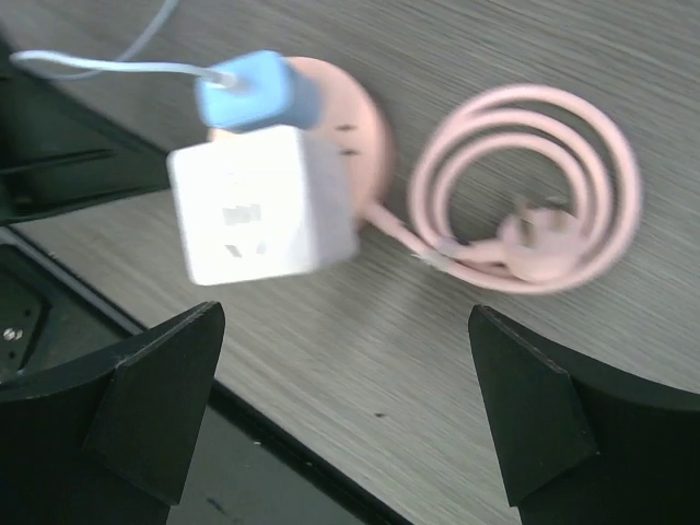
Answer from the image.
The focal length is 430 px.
Assess if the point at x=539, y=90 is at a larger distance from the camera than the point at x=607, y=435. Return a boolean.
True
How far is it from the point at x=598, y=279 over to the point at x=220, y=269? Measure in mm.
185
How far would I have to move to get from the point at x=240, y=271 to the point at x=486, y=480 in a straight line? Measure in mm.
185
